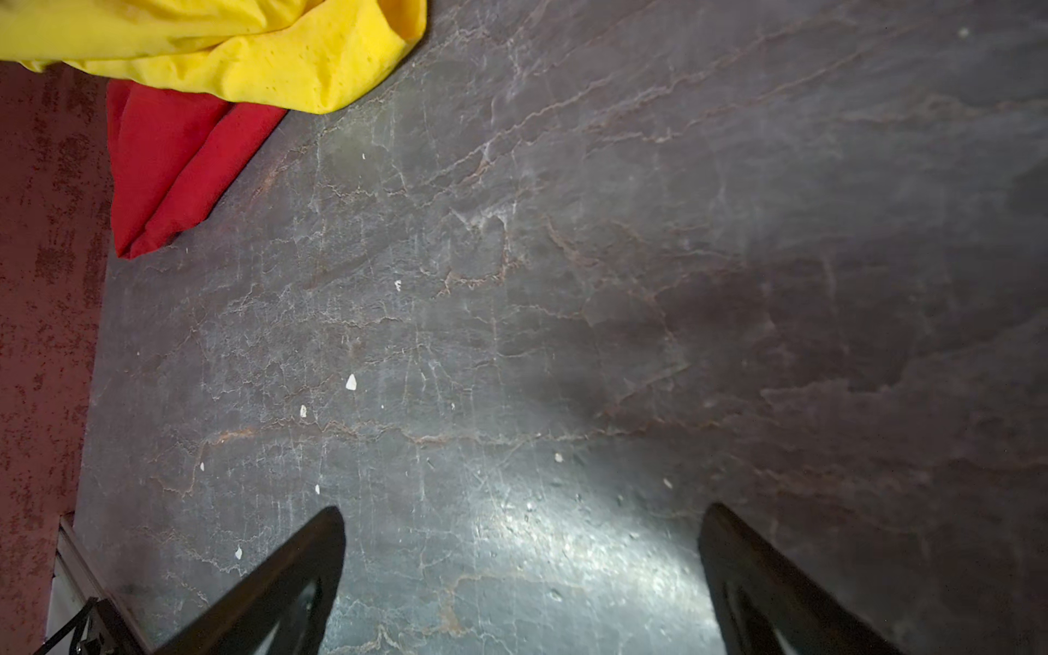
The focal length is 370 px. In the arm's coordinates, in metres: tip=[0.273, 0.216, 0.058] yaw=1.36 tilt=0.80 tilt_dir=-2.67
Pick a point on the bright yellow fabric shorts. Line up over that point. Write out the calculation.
Bright yellow fabric shorts: pixel (300, 55)
Going straight down, the gripper lands at: (583, 483)
Gap right in the picture ~ -0.160 m
Gap up in the picture ~ 0.212 m
Picture right, in the arm's axes = (cos(yaw), sin(yaw)) = (cos(1.36), sin(1.36)) = (0.209, 0.978)
Picture up, in the arm's axes = (-sin(yaw), cos(yaw)) = (-0.978, 0.209)
Move = gap right * picture right + gap up * picture up = -0.160 * (0.209, 0.978) + 0.212 * (-0.978, 0.209) = (-0.241, -0.112) m
New position = tip + move = (0.273, 0.216) + (-0.241, -0.112) = (0.032, 0.104) m
Distance to move = sqrt((-0.241)**2 + (-0.112)**2) = 0.266 m
Lined up before moving (within 0.02 m)? 0.266 >= 0.02, so no
